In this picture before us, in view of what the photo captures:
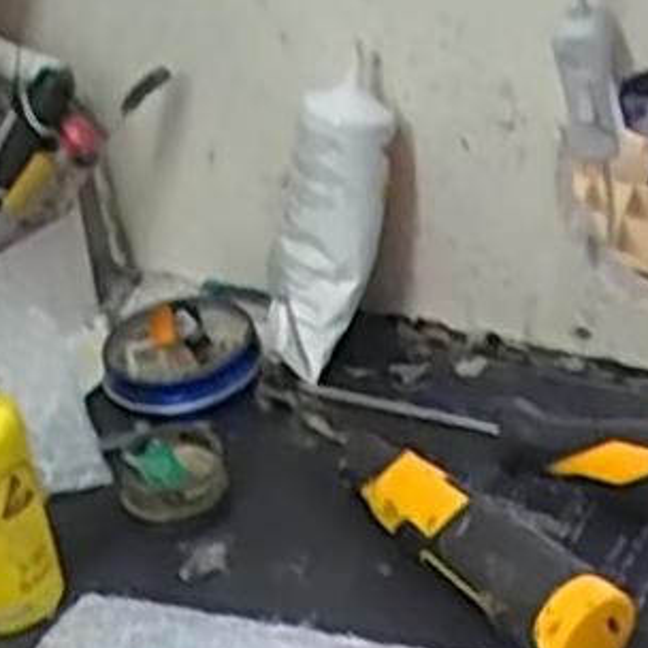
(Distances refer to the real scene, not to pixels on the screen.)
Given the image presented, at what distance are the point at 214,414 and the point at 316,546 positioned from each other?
9.0 centimetres

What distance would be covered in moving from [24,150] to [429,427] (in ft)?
0.633

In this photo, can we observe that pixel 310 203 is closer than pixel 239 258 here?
Yes

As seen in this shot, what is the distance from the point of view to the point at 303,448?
543 mm

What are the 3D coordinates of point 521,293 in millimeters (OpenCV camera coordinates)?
(80, -12, 583)

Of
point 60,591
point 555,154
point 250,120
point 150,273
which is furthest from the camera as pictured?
point 150,273

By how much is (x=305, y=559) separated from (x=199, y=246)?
0.659 feet

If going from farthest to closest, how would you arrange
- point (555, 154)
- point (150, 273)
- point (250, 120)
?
1. point (150, 273)
2. point (250, 120)
3. point (555, 154)

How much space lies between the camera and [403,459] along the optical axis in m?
0.494

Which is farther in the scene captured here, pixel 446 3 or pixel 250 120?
pixel 250 120

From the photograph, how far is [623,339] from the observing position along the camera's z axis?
57.1 centimetres

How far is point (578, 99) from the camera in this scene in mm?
507

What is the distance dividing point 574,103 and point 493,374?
122 mm

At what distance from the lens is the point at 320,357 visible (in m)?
0.581

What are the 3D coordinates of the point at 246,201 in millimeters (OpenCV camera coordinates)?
(-33, -53, 628)

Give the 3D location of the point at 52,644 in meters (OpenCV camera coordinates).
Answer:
(-0.084, 0.100, 0.465)

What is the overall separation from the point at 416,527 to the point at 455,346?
0.458 feet

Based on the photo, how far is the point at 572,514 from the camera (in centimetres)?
50.2

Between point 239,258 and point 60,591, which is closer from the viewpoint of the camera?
point 60,591

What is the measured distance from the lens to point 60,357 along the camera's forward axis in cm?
57.1

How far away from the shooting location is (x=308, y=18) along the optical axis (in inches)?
22.04

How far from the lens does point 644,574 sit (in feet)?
1.559

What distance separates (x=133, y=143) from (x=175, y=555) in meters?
0.206
